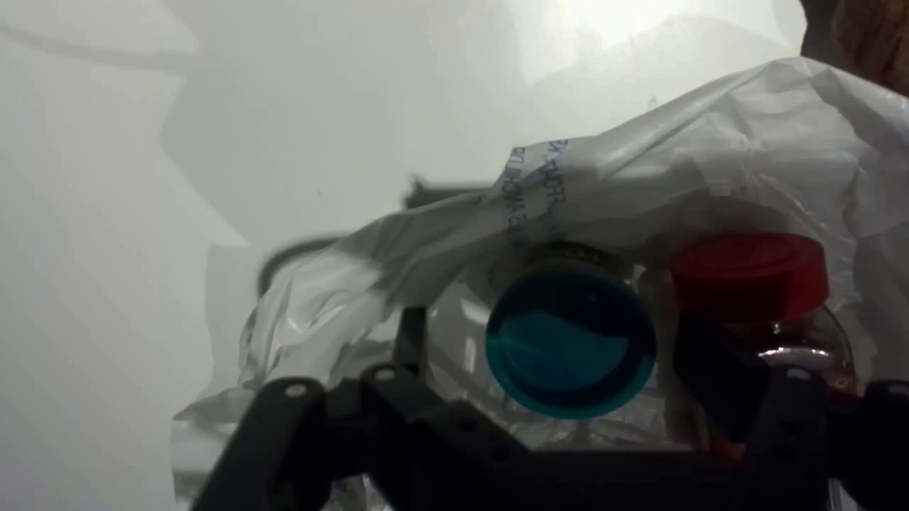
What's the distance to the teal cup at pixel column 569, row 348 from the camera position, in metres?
Around 0.160 m
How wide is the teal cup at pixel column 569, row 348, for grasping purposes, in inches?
Around 2.0 in
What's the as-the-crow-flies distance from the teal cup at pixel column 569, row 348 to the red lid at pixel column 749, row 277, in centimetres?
Around 5.6 cm
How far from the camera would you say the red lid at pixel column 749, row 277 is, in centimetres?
Around 15.2 cm
